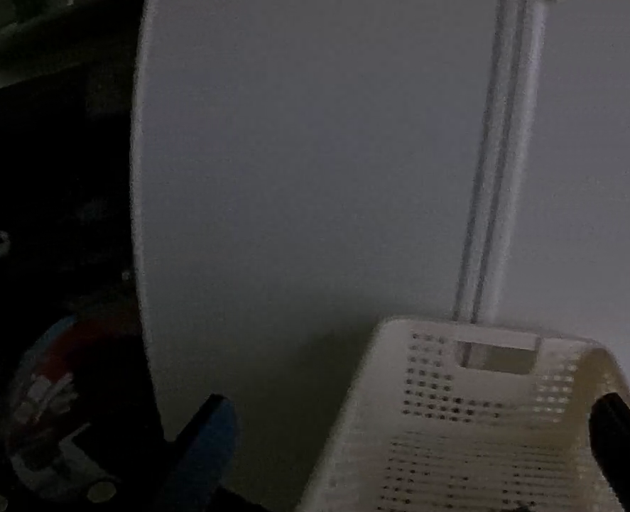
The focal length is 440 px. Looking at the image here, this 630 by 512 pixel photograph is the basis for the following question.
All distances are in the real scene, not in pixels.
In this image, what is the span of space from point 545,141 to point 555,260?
0.100 metres

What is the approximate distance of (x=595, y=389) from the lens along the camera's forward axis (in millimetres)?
280

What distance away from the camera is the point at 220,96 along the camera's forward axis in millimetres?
440

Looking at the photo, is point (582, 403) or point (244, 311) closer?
point (582, 403)

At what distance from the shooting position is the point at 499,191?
332mm

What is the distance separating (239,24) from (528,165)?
318 mm

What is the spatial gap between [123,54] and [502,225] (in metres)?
0.866

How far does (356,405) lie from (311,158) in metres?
0.241

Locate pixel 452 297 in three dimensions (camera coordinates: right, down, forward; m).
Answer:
(0.121, 0.036, 0.371)

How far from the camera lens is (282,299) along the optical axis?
463 millimetres

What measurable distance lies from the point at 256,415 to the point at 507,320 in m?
0.340

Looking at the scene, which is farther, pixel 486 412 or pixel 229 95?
pixel 229 95

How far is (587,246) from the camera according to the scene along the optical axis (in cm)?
30.4

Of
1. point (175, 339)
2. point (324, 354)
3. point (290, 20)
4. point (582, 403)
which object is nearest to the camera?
point (582, 403)

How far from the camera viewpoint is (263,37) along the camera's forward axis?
1.309ft

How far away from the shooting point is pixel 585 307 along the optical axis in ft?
1.031

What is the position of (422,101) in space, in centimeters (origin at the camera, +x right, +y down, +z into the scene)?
(8.5, -13.1, 34.3)

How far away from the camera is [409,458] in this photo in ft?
1.060

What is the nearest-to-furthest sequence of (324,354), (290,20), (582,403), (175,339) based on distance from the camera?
(582,403), (290,20), (324,354), (175,339)

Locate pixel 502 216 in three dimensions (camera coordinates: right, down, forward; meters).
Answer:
(0.152, -0.034, 0.334)

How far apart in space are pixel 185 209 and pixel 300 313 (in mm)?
186

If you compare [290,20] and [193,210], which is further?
[193,210]

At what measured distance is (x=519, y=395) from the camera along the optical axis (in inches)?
12.59
